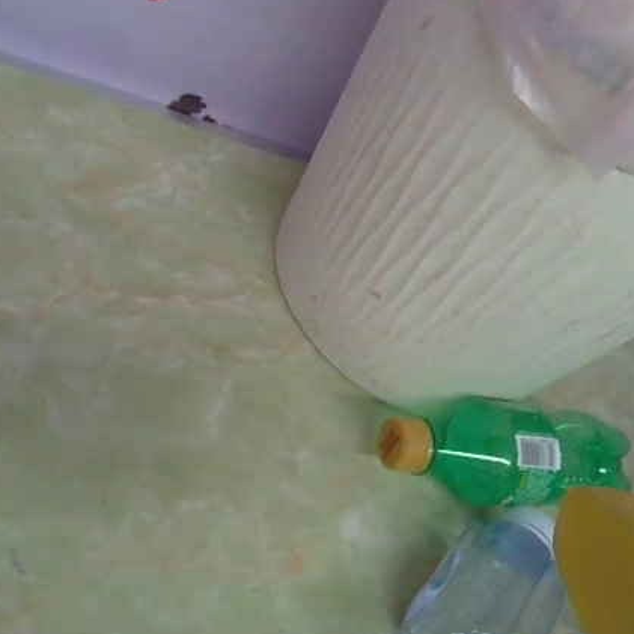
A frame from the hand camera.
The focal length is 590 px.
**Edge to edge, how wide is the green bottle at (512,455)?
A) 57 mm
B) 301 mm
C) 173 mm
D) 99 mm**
A

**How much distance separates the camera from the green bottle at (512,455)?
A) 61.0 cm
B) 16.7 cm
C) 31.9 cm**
C

